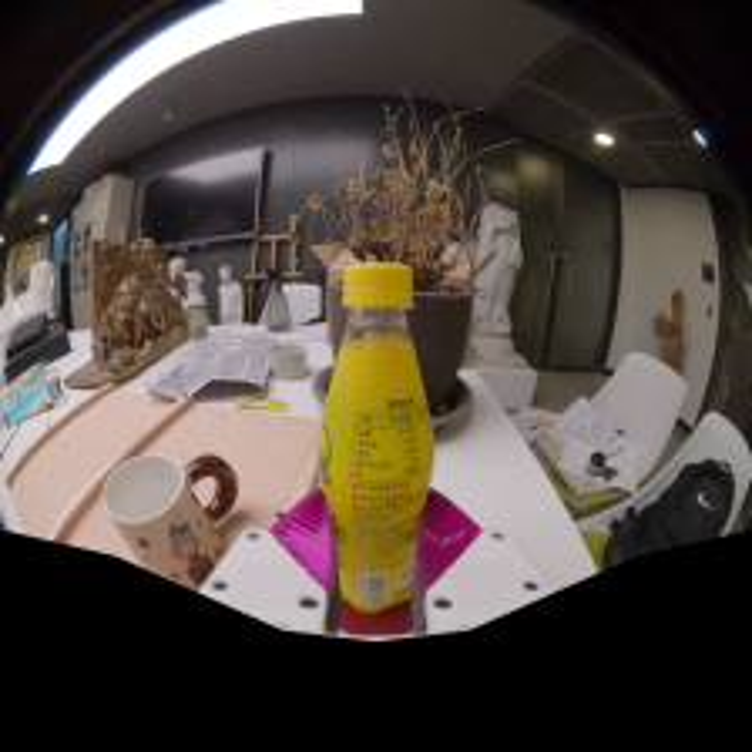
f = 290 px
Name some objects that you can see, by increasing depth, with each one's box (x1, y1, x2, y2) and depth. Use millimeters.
1. mug with brown handle: [104, 457, 238, 591], 187 mm
2. dark gray plant pot: [329, 285, 473, 410], 380 mm
3. white chair: [282, 282, 322, 326], 1735 mm
4. white statue: [470, 201, 527, 369], 1901 mm
5. black television: [138, 148, 265, 248], 2012 mm
6. white statue: [218, 265, 242, 326], 2166 mm

